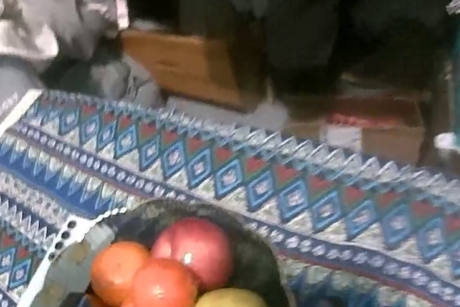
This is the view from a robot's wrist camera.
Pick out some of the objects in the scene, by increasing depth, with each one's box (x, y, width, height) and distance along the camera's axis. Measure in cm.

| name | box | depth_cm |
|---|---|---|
| red apple | [151, 217, 83, 74] | 30.4 |
| cardboard box | [283, 94, 143, 70] | 64.4 |

